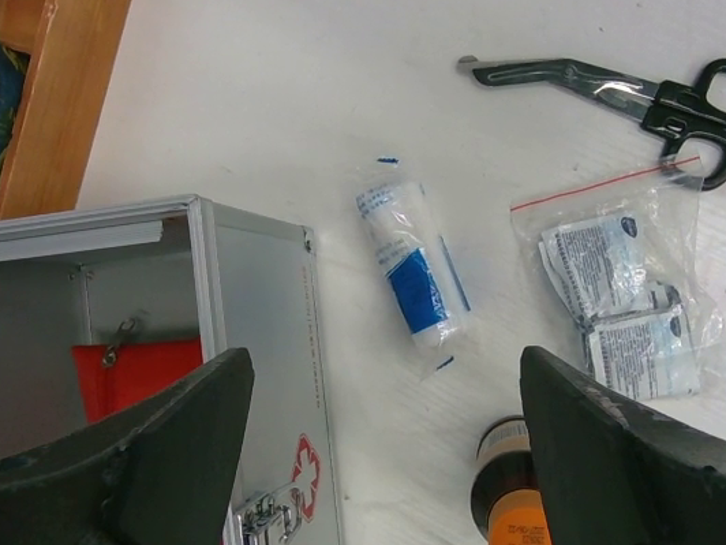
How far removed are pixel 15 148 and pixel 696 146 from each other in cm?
34.8

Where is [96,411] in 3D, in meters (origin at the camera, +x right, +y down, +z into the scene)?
(-0.144, 0.076, 0.292)

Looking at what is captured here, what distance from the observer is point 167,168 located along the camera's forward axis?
12.81 inches

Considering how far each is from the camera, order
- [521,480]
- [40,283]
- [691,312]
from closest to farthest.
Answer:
1. [521,480]
2. [691,312]
3. [40,283]

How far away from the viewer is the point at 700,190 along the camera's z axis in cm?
24.3

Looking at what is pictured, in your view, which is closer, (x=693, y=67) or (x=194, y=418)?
(x=194, y=418)

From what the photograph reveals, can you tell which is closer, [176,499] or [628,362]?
[176,499]

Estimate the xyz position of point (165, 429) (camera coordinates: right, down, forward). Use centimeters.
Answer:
(-3.4, 2.7, 9.3)

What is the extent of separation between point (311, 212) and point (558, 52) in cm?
15.4

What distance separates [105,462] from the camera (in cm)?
7.6

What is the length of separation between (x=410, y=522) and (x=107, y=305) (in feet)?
0.720

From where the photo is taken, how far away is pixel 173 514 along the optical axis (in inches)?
3.75

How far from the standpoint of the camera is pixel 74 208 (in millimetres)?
340

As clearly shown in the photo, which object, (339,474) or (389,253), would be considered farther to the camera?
(339,474)

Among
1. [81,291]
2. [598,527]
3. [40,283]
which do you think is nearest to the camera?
[598,527]

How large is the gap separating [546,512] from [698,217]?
186mm

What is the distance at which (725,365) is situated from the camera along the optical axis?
0.236 m

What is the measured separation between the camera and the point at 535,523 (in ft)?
0.576

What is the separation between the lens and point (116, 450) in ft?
0.267

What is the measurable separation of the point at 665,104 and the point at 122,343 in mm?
310

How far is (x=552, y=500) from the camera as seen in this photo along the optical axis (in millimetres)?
115

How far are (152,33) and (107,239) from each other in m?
0.182

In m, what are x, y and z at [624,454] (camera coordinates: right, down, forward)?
(0.041, 0.028, 0.079)
